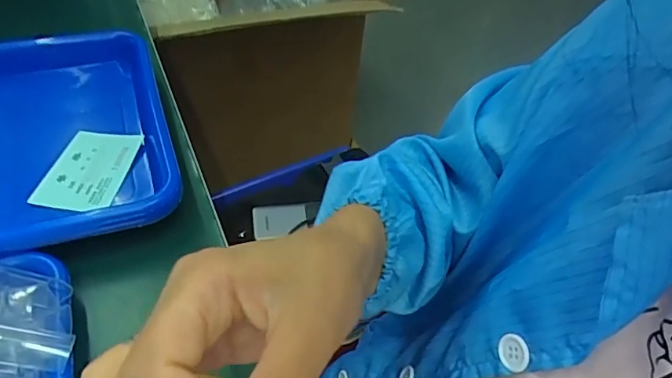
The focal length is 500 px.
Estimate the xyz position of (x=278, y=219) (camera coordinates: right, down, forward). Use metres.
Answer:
(-0.077, 0.041, 0.667)

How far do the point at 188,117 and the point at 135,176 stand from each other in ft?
2.850

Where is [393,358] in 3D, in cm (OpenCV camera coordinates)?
(5.0, 14.7, 43.6)

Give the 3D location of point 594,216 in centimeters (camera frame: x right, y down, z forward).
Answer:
(12.4, 1.3, 24.1)

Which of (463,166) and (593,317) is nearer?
(593,317)

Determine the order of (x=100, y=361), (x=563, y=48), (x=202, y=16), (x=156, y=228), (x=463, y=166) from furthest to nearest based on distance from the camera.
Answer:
(x=202, y=16)
(x=156, y=228)
(x=463, y=166)
(x=563, y=48)
(x=100, y=361)

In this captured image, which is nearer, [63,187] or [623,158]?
[623,158]

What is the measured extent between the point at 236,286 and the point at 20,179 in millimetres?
312

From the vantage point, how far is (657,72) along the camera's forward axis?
0.230 metres

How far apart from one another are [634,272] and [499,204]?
0.352 feet

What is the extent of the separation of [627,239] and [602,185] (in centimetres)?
4.3

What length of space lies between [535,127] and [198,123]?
3.627 ft

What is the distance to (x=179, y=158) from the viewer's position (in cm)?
40.9

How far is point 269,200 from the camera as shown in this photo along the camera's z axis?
76.9cm

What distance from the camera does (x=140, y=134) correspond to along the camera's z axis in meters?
0.423

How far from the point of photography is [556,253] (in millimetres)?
257

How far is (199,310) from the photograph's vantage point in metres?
0.168

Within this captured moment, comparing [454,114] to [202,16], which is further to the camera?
[202,16]

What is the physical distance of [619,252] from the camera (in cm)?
21.6

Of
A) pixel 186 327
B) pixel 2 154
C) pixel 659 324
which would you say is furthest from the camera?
pixel 2 154

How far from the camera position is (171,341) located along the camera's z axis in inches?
6.18

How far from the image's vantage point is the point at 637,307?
0.710ft

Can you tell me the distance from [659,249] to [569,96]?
0.310 ft
